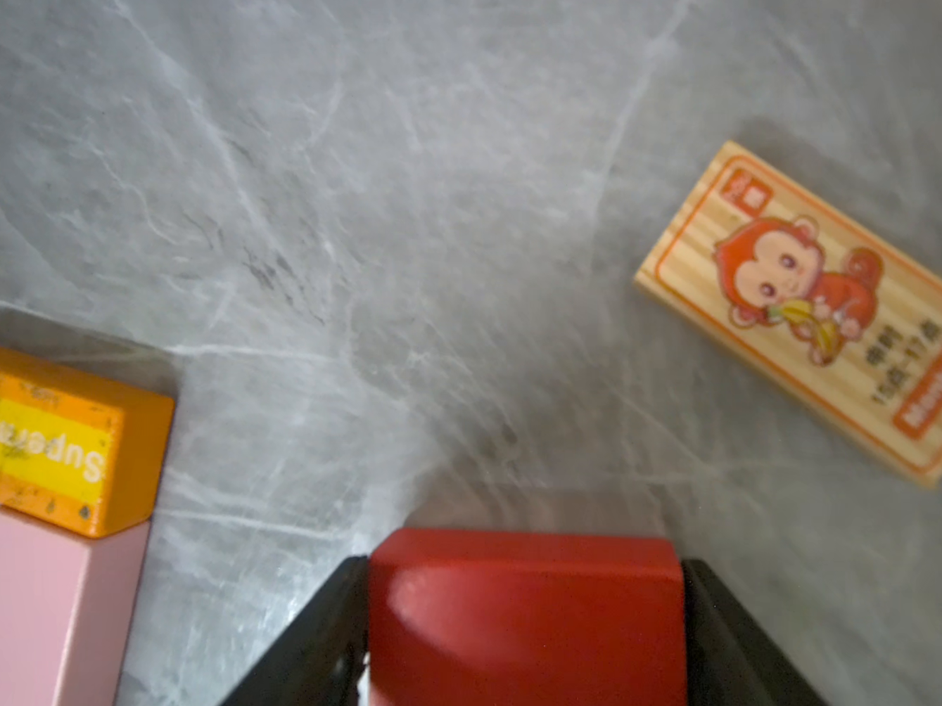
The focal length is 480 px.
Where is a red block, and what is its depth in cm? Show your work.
Position in the image: (527, 632)
Opposite edges: (369, 627), (684, 640)
Size in the image = sqrt((684 - 369)^2 + (640 - 627)^2) = 315 px
Physical size ≈ 5.6 cm
Depth = focal length * physical size / size in the image = 480 * 5.6 / 315 = 8.5 cm
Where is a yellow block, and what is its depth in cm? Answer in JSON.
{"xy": [34, 433], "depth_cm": 10.8}
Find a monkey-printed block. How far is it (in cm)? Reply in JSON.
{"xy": [879, 345], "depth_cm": 8.2}
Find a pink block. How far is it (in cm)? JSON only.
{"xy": [53, 591], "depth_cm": 10.5}
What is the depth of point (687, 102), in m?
0.103
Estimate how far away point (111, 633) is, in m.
0.113
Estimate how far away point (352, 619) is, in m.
0.084
